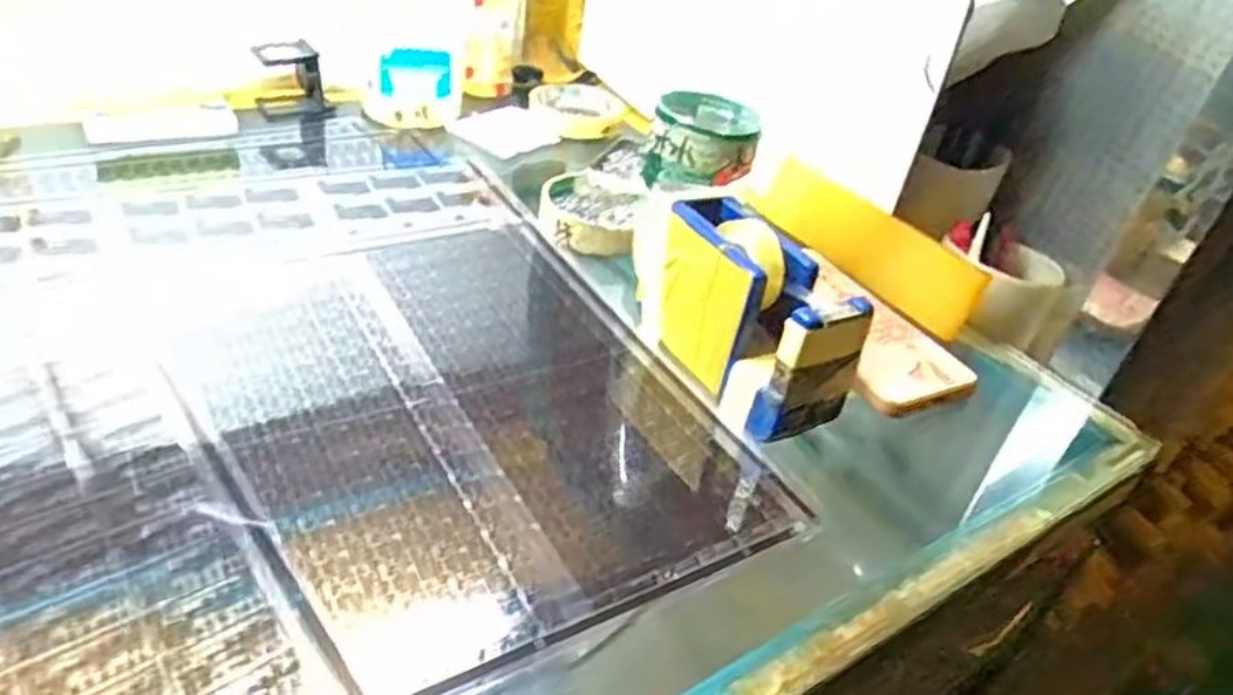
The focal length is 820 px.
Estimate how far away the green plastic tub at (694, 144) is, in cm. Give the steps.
Edges: (653, 134), (761, 134)
Physical size ≈ 6.5 cm
Size in pixels = 761 - 653 = 108 px
Depth = focal length * physical size / size in pixels = 820 * 6.5 / 108 = 49.4 cm
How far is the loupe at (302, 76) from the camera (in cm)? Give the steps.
Edges: (255, 102), (327, 102)
Physical size ≈ 5.8 cm
Size in pixels = 327 - 255 = 72 px
Depth = focal length * physical size / size in pixels = 820 * 5.8 / 72 = 66.1 cm
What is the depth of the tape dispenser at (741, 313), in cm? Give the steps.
Edges: (663, 250), (847, 397)
Physical size ≈ 12.4 cm
Size in pixels = sqrt((847 - 663)^2 + (397 - 250)^2) = 236 px
Depth = focal length * physical size / size in pixels = 820 * 12.4 / 236 = 43.1 cm
